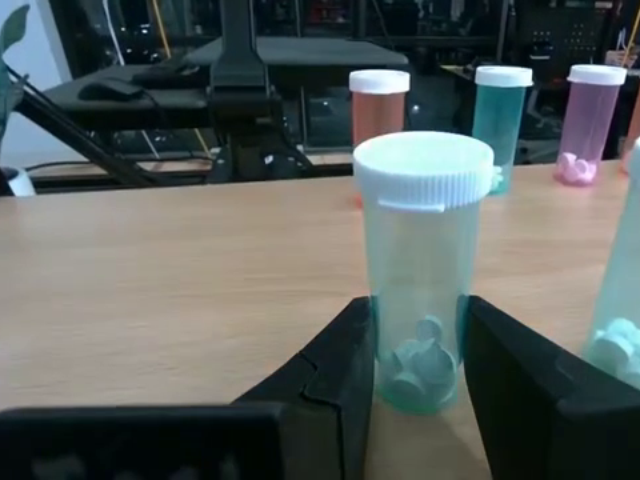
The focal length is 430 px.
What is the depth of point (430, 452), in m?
0.094
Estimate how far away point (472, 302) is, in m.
0.100
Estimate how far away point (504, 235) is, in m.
0.189
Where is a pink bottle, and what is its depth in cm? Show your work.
Pixel: (595, 80)
Edges: (565, 182), (600, 65)
Apparent size = sqrt((600 - 565)^2 + (182 - 65)^2) = 122 px
Actual size: about 6.3 cm
Distance = focal length * actual size / apparent size = 430 * 6.3 / 122 = 22.2 cm
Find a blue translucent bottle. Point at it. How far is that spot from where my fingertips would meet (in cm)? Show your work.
Where the fingertips would meet: pixel (422, 312), depth: about 10.9 cm
Blue translucent bottle: pixel (503, 82), depth: about 20.4 cm
Forward = object depth - fingertip depth = 20.4 - 10.9 = 9.5 cm
Right of the fingertips: about 4.8 cm
Down from the fingertips: about -9.3 cm
Distance = sqrt(forward^2 + right^2 + down^2) = sqrt(9.5^2 + 4.8^2 + (-9.3)^2) = 14.1 cm
